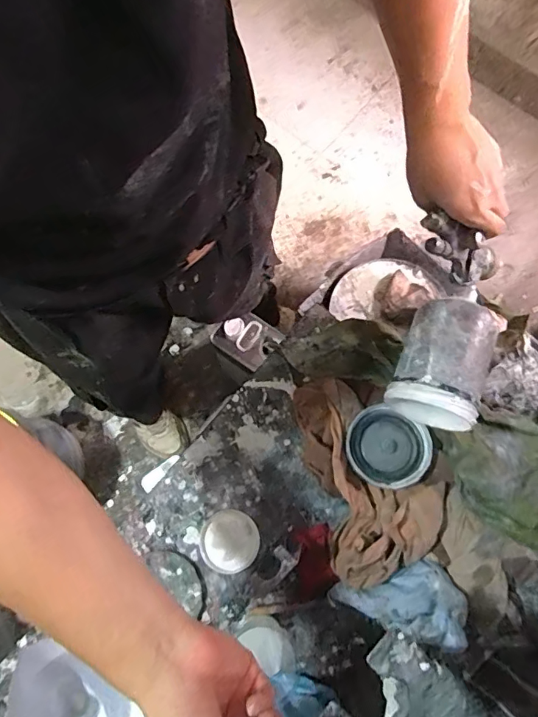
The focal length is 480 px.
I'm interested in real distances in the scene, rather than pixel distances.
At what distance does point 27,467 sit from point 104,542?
0.07 meters

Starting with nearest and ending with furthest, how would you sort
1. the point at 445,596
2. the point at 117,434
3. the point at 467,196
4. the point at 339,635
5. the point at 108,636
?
1. the point at 108,636
2. the point at 467,196
3. the point at 445,596
4. the point at 339,635
5. the point at 117,434

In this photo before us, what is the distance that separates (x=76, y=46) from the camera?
0.756 feet

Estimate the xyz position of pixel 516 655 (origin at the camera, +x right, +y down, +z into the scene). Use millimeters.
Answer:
(258, 309, 496)

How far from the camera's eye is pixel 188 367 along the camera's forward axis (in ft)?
4.28

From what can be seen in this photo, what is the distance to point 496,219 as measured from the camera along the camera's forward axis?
0.47 m

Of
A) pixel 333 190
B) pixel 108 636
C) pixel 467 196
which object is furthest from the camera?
pixel 333 190

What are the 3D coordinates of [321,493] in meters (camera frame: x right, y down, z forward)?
(0.066, 0.168, 0.594)

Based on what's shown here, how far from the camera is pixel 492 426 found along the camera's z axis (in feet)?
1.90

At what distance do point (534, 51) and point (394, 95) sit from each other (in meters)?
0.41

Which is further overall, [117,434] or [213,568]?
[117,434]

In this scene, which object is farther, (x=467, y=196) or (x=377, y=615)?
(x=377, y=615)

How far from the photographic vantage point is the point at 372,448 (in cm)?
56.6

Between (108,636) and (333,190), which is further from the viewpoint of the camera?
(333,190)

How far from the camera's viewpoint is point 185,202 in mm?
367

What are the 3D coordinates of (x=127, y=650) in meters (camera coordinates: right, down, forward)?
(-0.095, 0.196, 0.318)

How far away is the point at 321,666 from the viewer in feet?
1.77

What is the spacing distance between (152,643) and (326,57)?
67.51 inches

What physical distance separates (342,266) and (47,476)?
0.83m

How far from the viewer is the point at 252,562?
1.842ft

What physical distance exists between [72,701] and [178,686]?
0.23 m

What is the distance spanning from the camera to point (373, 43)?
1508 mm

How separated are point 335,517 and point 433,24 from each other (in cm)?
50.8
